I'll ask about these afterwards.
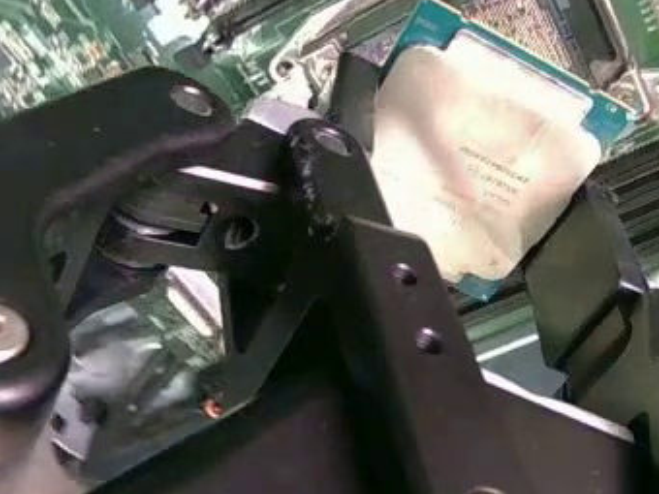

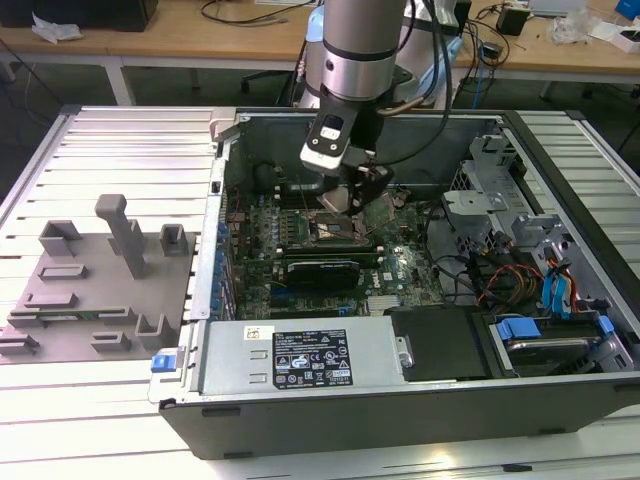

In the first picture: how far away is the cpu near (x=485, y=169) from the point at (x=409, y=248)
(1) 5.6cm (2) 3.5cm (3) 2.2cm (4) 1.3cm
1
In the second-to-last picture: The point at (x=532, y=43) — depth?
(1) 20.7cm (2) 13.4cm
1
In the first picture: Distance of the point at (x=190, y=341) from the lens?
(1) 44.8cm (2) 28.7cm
2
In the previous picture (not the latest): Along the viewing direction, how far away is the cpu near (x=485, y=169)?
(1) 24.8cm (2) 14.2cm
2
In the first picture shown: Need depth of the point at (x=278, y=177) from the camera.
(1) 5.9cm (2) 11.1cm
2
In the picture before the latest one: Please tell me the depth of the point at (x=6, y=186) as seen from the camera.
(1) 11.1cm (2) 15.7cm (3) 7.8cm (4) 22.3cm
3
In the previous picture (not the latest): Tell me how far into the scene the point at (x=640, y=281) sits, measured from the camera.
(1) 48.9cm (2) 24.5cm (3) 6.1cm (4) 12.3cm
4
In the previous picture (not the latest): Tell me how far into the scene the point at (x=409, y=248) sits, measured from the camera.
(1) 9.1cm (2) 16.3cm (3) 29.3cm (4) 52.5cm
1
